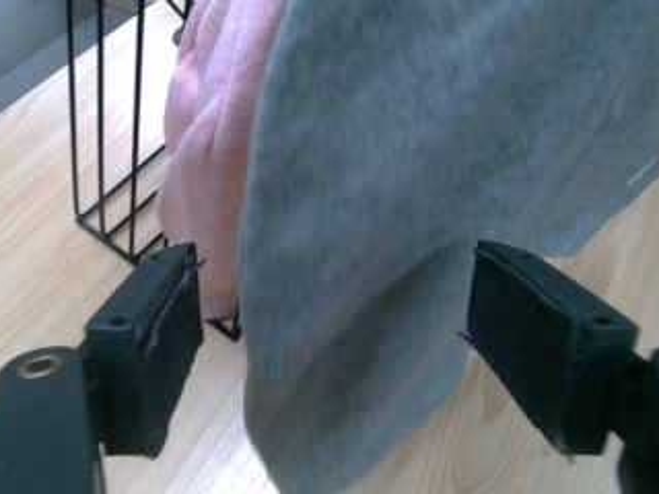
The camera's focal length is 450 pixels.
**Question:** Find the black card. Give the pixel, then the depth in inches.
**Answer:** I can't tell, because I don't see any black card.

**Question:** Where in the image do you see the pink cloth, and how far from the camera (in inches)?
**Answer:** column 206, row 132, 6.3 inches

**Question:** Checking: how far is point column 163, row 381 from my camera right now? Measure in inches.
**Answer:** 3.0 inches

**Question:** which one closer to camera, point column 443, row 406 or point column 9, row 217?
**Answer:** point column 443, row 406

